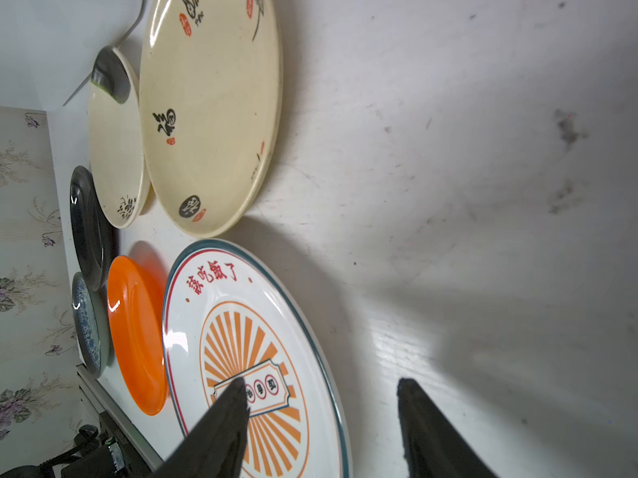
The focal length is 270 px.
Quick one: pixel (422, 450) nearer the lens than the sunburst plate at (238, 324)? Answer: yes
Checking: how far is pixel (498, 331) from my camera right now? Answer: Somewhere near 8.9 cm.
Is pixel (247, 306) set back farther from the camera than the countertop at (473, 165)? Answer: yes
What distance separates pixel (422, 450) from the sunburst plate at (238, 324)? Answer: Roughly 13.1 cm.
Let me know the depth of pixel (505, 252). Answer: 8.5 cm or so.
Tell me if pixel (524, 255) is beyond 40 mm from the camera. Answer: yes
